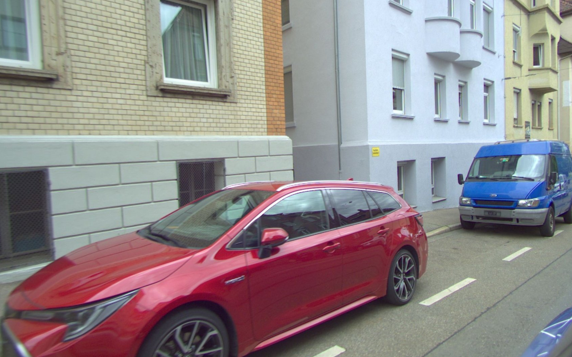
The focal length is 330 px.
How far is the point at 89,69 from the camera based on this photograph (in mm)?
4725

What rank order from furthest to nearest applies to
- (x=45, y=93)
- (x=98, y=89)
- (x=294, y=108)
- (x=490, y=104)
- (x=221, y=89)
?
(x=490, y=104) → (x=294, y=108) → (x=221, y=89) → (x=98, y=89) → (x=45, y=93)

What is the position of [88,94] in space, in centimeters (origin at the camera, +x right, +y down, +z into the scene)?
(-284, -117, 475)

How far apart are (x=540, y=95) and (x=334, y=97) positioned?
697 inches

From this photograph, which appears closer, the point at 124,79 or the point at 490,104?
the point at 124,79

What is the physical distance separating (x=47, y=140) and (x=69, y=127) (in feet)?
1.10

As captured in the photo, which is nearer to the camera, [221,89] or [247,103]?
[221,89]

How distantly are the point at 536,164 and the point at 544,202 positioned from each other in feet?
6.76

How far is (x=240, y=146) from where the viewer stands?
6346 mm

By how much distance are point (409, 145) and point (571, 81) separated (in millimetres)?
25967

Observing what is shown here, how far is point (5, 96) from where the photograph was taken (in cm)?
414

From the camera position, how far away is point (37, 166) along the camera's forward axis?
14.2 feet

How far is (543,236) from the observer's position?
7.71 metres

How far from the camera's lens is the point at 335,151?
10040 millimetres

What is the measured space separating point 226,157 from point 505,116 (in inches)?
618

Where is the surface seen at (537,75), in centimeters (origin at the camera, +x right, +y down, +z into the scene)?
(1439, -571, 1910)

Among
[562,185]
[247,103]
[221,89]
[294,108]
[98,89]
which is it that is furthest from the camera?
[294,108]

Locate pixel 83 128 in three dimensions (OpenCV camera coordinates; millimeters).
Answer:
(-2883, -690, 4705)

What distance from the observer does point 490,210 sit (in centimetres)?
814

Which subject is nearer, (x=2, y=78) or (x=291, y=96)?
(x=2, y=78)

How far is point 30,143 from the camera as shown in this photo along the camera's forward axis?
4.25 meters

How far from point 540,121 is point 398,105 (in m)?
15.1

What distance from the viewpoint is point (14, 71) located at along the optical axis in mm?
4110
